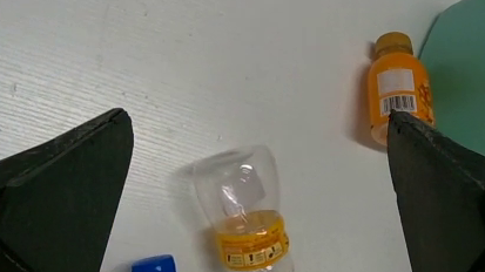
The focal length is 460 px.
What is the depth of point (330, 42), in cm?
49.8
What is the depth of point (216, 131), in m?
0.405
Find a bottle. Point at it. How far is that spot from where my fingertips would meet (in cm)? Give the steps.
Where the fingertips would meet: at (257, 120), depth ≈ 14.9 cm
Bottle: at (234, 181), depth ≈ 37.3 cm
Forward = object depth − fingertip depth = 37.3 − 14.9 = 22.4 cm
Right of the fingertips ≈ -2.7 cm
Down from the fingertips ≈ 7.4 cm
Distance = √(forward² + right² + down²) = √(22.4² + (-2.7)² + 7.4²) = 23.7 cm
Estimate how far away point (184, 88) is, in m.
0.401
